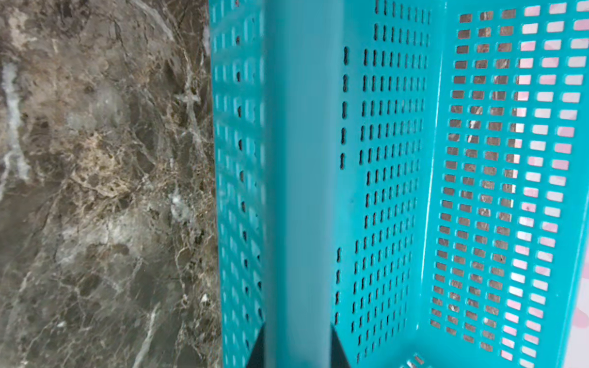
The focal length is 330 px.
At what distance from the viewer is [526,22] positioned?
8.22 inches

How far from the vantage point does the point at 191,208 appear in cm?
18.9

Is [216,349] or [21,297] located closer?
[21,297]

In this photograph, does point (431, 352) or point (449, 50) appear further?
point (431, 352)

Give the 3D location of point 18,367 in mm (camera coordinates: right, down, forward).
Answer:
(-129, 79, 160)

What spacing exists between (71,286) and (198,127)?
0.10m

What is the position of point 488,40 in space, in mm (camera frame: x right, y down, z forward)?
(140, -97, 227)

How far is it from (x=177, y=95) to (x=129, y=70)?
0.082 ft

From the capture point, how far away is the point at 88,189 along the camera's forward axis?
161mm

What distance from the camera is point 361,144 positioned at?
8.36 inches

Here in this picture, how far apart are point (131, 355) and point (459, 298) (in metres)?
0.25

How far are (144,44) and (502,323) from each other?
1.026 ft

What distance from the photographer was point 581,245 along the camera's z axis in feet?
0.73

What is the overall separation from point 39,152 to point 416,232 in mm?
257

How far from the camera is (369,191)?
8.91 inches

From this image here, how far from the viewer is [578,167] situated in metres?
0.21

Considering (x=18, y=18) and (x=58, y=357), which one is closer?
(x=18, y=18)

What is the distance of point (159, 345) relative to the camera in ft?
0.63

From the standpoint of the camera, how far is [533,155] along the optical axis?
0.23m

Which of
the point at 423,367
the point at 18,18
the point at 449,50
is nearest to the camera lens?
the point at 18,18

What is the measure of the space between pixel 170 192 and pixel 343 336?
0.15 m

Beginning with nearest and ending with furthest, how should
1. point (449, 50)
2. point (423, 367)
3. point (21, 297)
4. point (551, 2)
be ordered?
point (21, 297), point (551, 2), point (449, 50), point (423, 367)

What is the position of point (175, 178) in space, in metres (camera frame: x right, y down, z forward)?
(-0.066, -0.004, 0.182)
